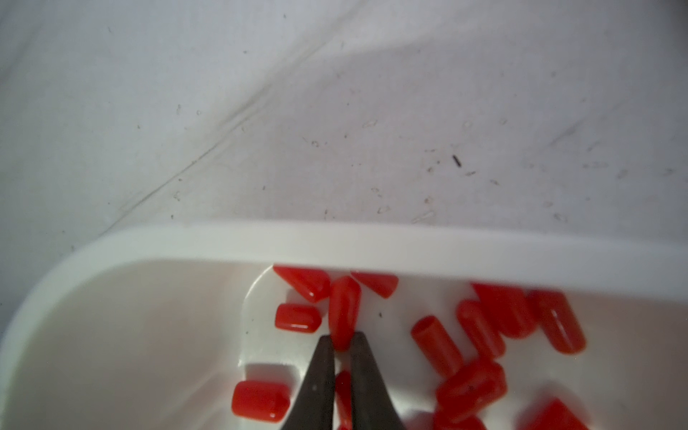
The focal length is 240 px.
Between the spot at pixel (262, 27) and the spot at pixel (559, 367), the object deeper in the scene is the spot at pixel (262, 27).
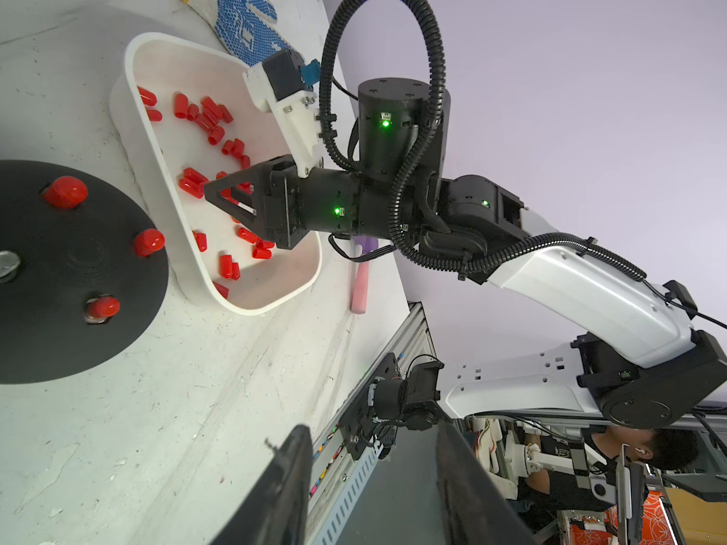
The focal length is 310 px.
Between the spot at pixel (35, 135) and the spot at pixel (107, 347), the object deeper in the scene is the spot at pixel (35, 135).
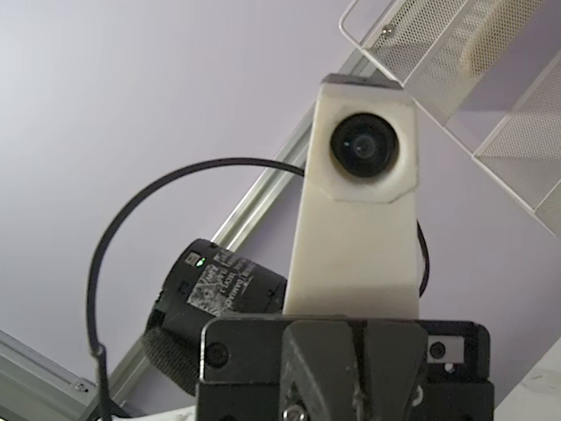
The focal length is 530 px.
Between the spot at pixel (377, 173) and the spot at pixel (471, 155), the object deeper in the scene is the spot at pixel (471, 155).
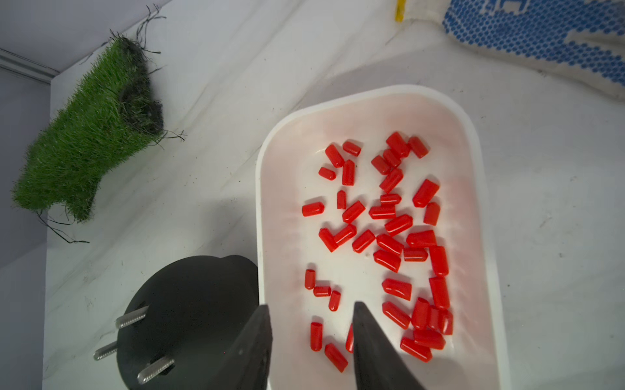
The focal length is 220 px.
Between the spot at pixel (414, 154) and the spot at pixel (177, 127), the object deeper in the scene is the spot at pixel (177, 127).
